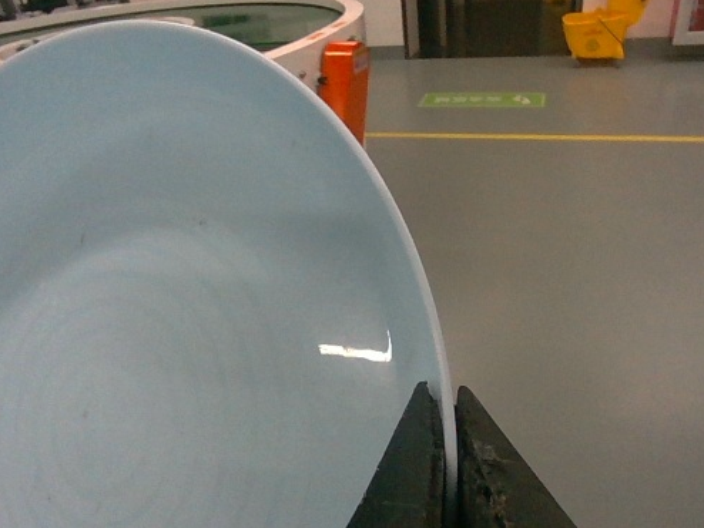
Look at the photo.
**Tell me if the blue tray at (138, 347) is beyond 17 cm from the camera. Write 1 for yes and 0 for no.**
0

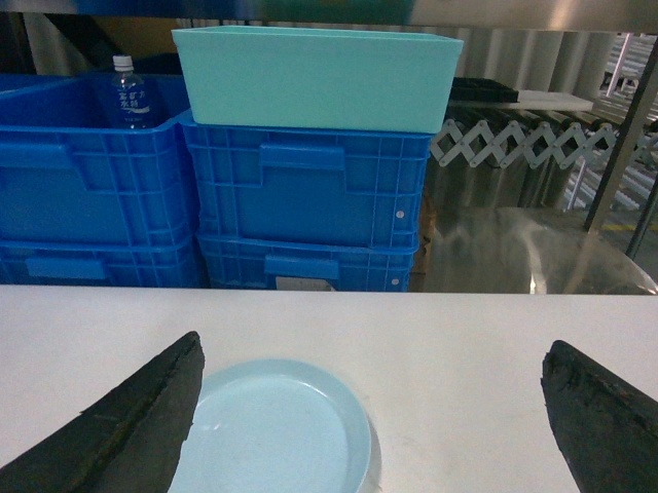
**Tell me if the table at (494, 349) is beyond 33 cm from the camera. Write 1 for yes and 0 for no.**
1

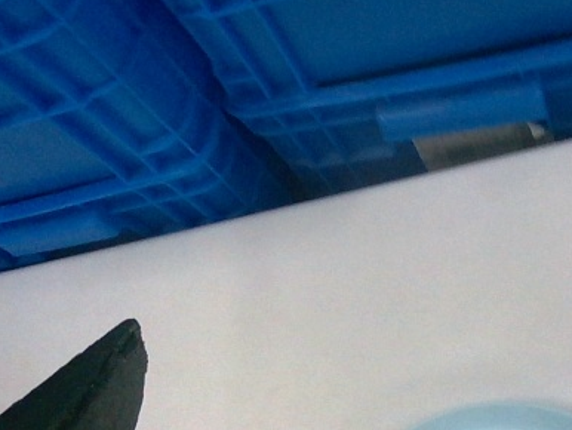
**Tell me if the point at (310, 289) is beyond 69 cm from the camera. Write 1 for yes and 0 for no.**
0

